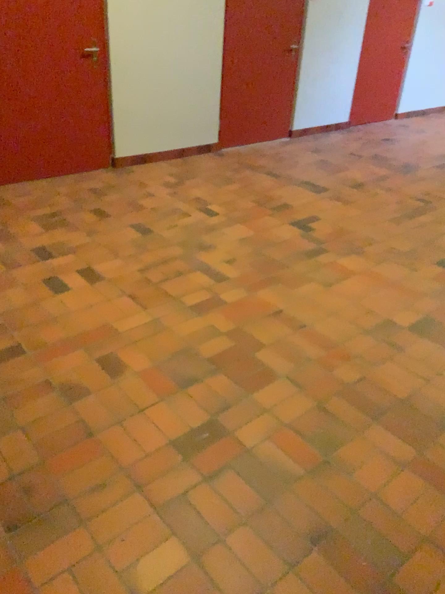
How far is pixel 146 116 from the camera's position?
4676mm

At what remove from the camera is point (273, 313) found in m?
2.67

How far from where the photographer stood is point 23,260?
3023 mm

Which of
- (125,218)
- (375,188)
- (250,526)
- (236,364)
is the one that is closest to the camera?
(250,526)

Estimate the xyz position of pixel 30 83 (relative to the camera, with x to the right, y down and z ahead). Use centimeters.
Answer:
(-151, -163, 391)

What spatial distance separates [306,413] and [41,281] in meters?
1.68

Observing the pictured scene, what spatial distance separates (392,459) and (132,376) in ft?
3.61

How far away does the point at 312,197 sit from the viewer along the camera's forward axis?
436 cm

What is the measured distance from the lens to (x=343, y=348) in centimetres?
243

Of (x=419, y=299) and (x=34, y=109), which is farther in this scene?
(x=34, y=109)

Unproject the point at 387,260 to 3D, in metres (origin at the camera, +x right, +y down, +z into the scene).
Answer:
(1.10, -0.20, 3.32)

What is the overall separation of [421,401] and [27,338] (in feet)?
5.91

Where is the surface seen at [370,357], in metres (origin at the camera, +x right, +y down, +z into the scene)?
(0.71, 0.32, 2.38)

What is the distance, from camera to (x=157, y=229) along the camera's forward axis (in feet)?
11.6

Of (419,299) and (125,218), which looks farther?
(125,218)

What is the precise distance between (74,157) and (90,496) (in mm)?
3458

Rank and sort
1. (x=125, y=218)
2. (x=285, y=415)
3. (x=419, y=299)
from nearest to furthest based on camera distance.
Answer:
(x=285, y=415) → (x=419, y=299) → (x=125, y=218)

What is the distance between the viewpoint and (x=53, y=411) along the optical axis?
6.40 feet

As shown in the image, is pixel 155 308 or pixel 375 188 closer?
pixel 155 308

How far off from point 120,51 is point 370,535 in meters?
4.11

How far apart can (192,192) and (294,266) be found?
1476 millimetres

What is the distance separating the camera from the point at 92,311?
2.59 metres

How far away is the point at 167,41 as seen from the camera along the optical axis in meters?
4.49
